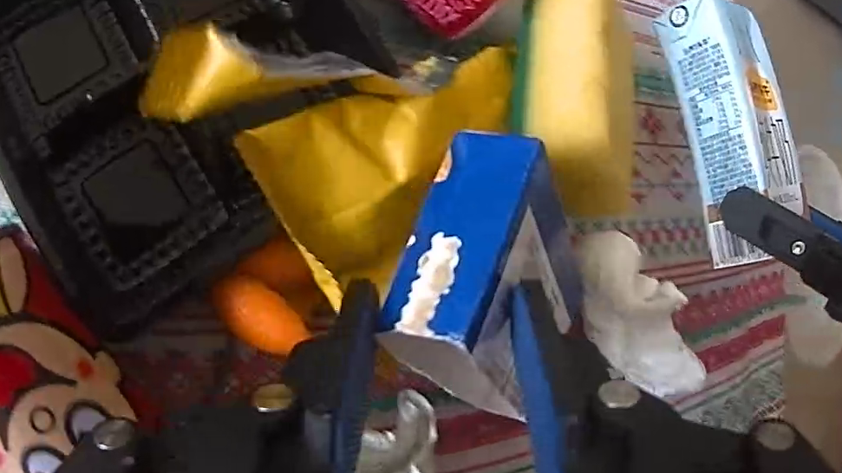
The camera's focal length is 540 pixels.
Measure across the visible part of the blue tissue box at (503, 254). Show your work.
True size ≈ 6.1 cm
Edge pixels: (448, 390), (545, 154)
Apparent size = √((545 − 448)² + (390 − 154)²) = 255 px
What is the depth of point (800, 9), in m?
1.184
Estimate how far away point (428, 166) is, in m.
0.145
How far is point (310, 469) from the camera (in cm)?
6.5
